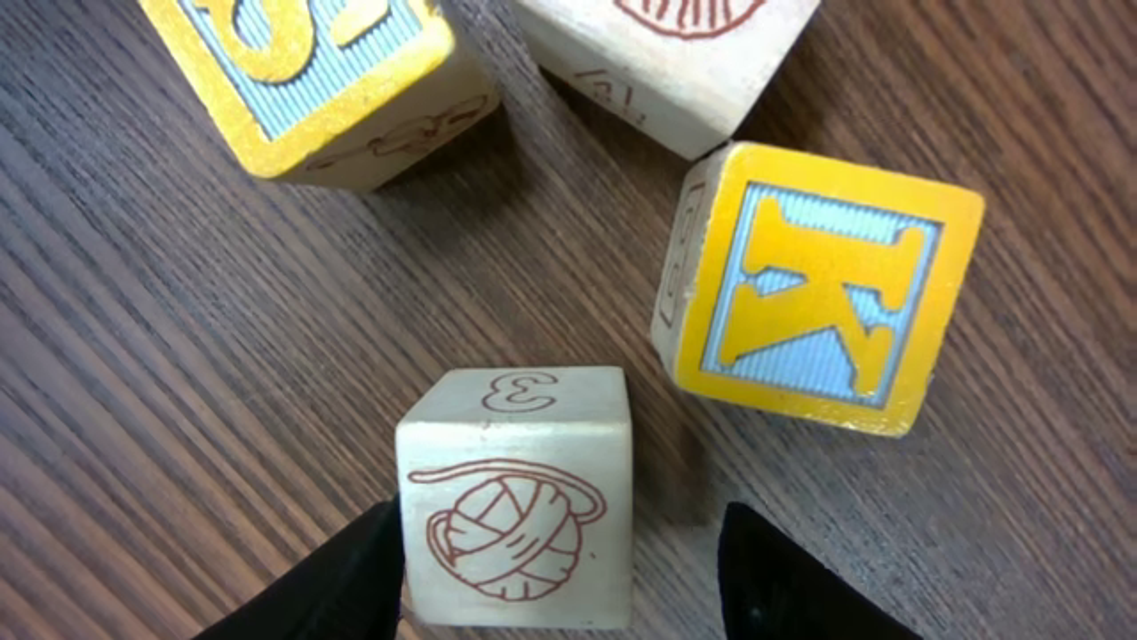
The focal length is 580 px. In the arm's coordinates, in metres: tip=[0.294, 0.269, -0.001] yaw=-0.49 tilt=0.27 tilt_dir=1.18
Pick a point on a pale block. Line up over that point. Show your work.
Pale block: at (667, 52)
Spot straight below the gripper: (562, 529)
Error right in the picture: about 0.011 m
Error up in the picture: about 0.068 m
Picture right, in the arm's axes = (cos(yaw), sin(yaw)) = (cos(-0.49), sin(-0.49)) = (0.882, -0.471)
Picture up, in the arm's axes = (-sin(yaw), cos(yaw)) = (0.471, 0.882)
Move = error right * picture right + error up * picture up = 0.011 * (0.882, -0.471) + 0.068 * (0.471, 0.882) = (0.042, 0.055) m
New position = tip + move = (0.294, 0.269) + (0.042, 0.055) = (0.336, 0.324) m
Length of the move = sqrt(0.042^2 + 0.055^2) = 0.069 m
Lined up before the move (within 0.02 m)? 0.069 >= 0.02, so no
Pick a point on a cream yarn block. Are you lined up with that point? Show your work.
Cream yarn block: at (516, 516)
Spot straight below the gripper: (562, 529)
Error right in the picture: about -0.006 m
Error up in the picture: about 0.011 m
Picture right, in the arm's axes = (cos(yaw), sin(yaw)) = (cos(-0.49), sin(-0.49)) = (0.882, -0.471)
Picture up, in the arm's axes = (-sin(yaw), cos(yaw)) = (0.471, 0.882)
Move = error right * picture right + error up * picture up = -0.006 * (0.882, -0.471) + 0.011 * (0.471, 0.882) = (0.000, 0.013) m
New position = tip + move = (0.294, 0.269) + (0.000, 0.013) = (0.294, 0.282) m
Length of the move = sqrt(0.000^2 + 0.013^2) = 0.013 m
Lined up (within 0.02 m)? 0.013 < 0.02, so yes
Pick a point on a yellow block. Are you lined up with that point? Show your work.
Yellow block: at (313, 72)
Spot straight below the gripper: (562, 529)
Error right in the picture: about -0.029 m
Error up in the picture: about 0.066 m
Picture right, in the arm's axes = (cos(yaw), sin(yaw)) = (cos(-0.49), sin(-0.49)) = (0.882, -0.471)
Picture up, in the arm's axes = (-sin(yaw), cos(yaw)) = (0.471, 0.882)
Move = error right * picture right + error up * picture up = -0.029 * (0.882, -0.471) + 0.066 * (0.471, 0.882) = (0.006, 0.072) m
New position = tip + move = (0.294, 0.269) + (0.006, 0.072) = (0.300, 0.341) m
Length of the move = sqrt(0.006^2 + 0.072^2) = 0.072 m
Lined up (within 0.02 m)? 0.072 >= 0.02, so no
